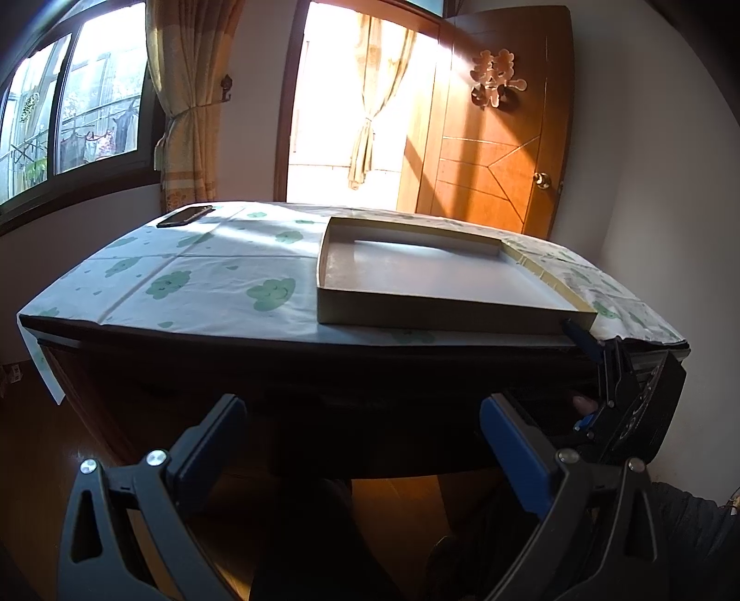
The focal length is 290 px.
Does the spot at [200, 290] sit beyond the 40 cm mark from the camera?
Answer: no
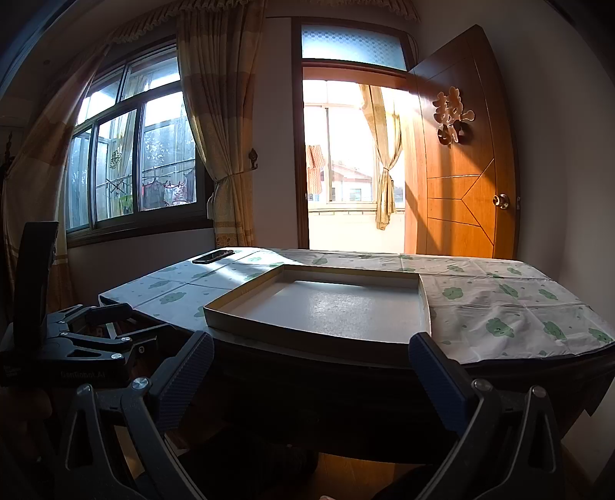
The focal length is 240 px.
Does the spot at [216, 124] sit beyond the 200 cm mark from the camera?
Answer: no
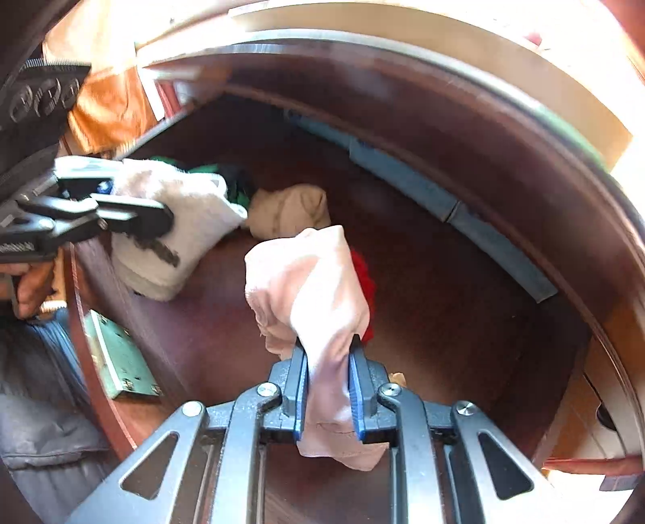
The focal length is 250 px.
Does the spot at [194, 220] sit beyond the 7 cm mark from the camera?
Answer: yes
